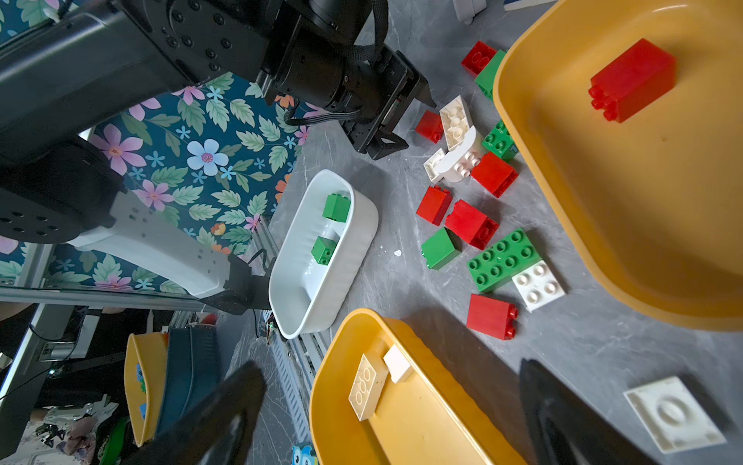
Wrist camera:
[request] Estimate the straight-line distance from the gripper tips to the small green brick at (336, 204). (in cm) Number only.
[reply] 38.0
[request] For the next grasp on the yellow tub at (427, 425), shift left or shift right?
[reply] right
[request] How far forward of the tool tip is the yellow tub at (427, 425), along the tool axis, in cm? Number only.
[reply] 9.3
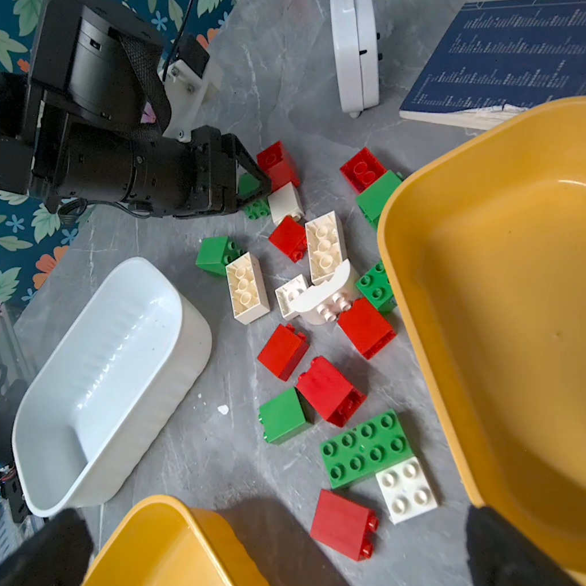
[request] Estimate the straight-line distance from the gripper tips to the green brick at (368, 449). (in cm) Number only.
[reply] 19.9
